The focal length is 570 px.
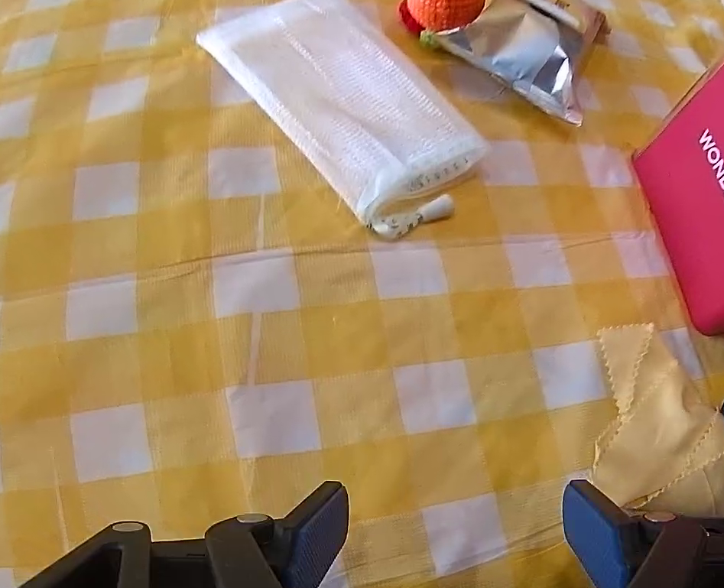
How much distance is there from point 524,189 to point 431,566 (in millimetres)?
182

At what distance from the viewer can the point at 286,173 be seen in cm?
25.4

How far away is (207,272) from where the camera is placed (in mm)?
230

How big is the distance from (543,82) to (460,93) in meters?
0.045

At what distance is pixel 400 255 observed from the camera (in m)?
0.246

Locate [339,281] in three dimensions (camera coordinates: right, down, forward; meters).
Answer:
(-0.009, -0.005, 0.237)

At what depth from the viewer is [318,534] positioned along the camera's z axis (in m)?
0.119

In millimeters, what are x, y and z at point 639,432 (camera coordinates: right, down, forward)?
(122, 60, 225)

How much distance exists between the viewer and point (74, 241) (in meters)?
0.227

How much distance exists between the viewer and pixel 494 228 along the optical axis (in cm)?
26.0

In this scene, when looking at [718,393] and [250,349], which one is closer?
[250,349]

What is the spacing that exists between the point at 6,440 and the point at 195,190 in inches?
5.20

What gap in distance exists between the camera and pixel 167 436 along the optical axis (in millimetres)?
201

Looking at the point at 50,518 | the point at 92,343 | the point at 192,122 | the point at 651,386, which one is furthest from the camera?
the point at 192,122

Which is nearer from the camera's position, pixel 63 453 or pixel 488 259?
pixel 63 453

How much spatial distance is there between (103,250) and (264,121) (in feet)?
0.315

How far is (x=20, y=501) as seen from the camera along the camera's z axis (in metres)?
0.181

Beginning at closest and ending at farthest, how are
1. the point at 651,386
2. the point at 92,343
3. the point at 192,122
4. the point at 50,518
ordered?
the point at 50,518, the point at 92,343, the point at 651,386, the point at 192,122

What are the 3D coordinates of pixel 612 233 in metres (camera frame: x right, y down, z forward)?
(0.127, -0.033, 0.272)

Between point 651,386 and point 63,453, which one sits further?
point 651,386

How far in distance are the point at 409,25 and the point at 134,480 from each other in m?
0.271

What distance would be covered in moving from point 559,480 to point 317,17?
261mm

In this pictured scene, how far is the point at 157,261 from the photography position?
229mm
